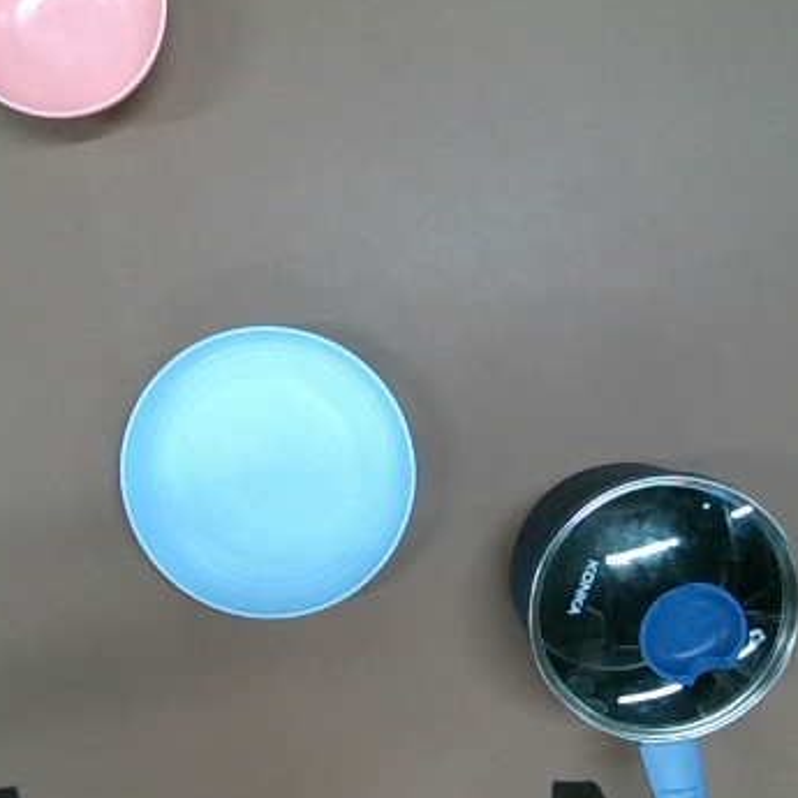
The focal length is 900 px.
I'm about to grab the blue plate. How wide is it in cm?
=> Roughly 20.0 cm.
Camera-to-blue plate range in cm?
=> Roughly 62.5 cm.
